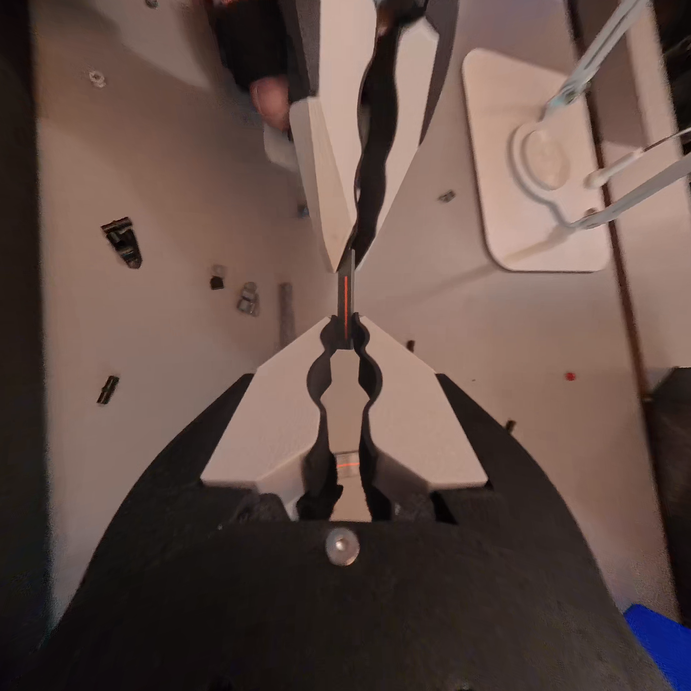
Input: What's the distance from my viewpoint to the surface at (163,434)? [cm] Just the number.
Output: 17.6
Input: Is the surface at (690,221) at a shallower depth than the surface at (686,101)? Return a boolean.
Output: true
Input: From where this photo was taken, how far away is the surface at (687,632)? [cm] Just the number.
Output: 24.1
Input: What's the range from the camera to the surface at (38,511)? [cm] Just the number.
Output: 15.0
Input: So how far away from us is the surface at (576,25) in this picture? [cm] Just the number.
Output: 35.5
